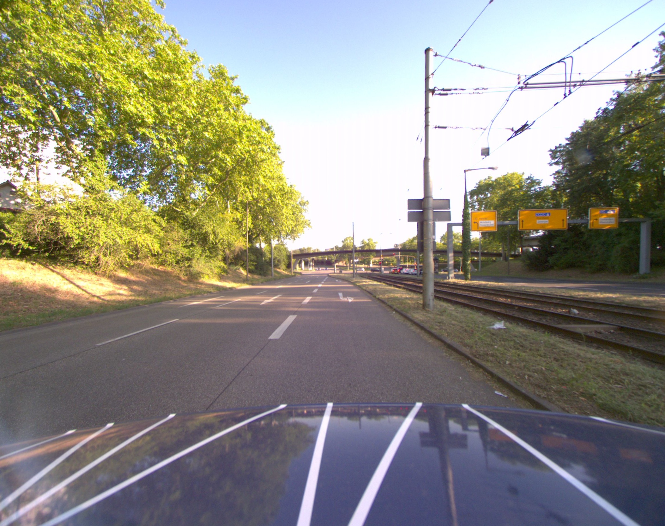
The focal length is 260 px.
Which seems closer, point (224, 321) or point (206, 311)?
point (224, 321)

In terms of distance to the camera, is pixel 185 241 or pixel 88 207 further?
pixel 185 241

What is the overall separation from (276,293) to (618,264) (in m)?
35.7

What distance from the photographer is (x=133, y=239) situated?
50.7 ft

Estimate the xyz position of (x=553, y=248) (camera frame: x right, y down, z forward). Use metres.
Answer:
(32.04, -2.06, 38.66)

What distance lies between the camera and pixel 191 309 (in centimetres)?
1206

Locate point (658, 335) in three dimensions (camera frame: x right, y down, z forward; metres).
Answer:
(7.63, 1.71, 6.18)

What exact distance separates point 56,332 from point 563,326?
14.7 meters

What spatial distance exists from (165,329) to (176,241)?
64.2 feet

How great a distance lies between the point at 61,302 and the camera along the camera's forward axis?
11.4 m

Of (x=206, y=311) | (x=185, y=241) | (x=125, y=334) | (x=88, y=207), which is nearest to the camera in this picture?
(x=125, y=334)

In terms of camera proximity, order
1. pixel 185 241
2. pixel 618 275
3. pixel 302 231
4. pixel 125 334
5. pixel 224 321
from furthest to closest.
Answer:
1. pixel 302 231
2. pixel 618 275
3. pixel 185 241
4. pixel 224 321
5. pixel 125 334

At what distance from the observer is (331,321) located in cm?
826

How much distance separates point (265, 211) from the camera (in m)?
46.3

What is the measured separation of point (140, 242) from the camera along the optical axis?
14.8 m

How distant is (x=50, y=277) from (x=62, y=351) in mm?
10988

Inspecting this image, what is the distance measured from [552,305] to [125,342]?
1405cm

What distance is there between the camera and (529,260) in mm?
42593

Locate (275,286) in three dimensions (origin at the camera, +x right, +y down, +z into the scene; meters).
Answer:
(-5.70, 2.40, 25.80)

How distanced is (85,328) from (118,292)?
753 cm

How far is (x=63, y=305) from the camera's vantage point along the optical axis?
1108cm

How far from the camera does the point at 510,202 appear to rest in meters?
47.3

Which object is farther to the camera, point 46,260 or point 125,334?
point 46,260
